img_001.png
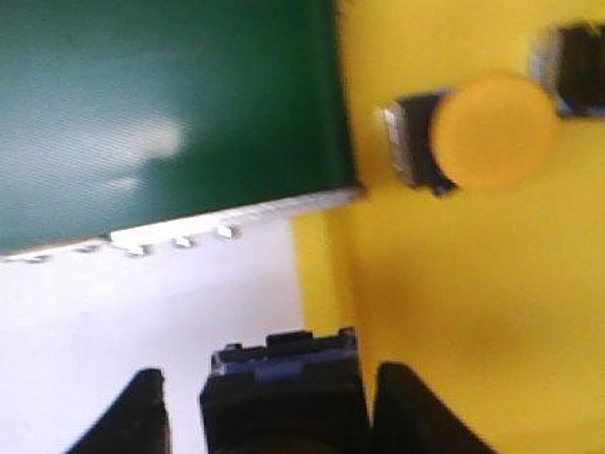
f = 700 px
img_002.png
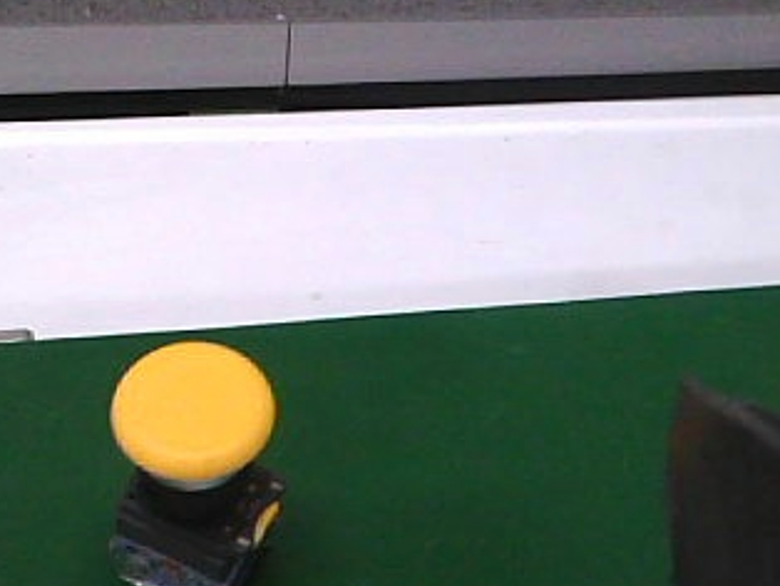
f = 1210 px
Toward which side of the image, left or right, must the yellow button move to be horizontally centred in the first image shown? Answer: left
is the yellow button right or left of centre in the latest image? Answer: left
